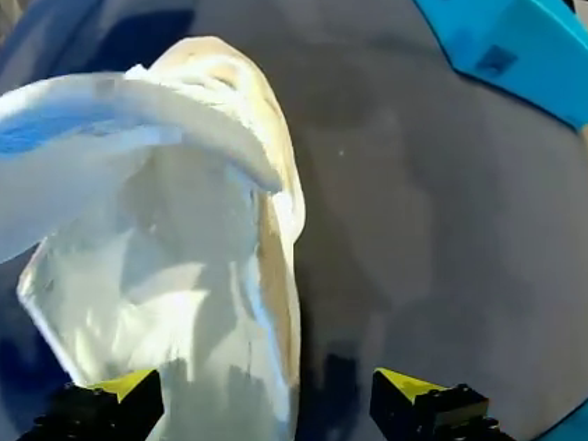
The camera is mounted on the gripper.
In this picture, how far from the camera is the spot at 296,283? In cm, please.
18.5 cm.
Is the spot at 112,399 nearer to the point the photo was taken from than the spot at 345,236? (yes/no)
Yes.
How far does the camera sit from the spot at 461,367? In cm, please.
18.2 cm.
I'm checking: the spot at 467,309 further than 30 cm from the camera? (yes/no)
No.
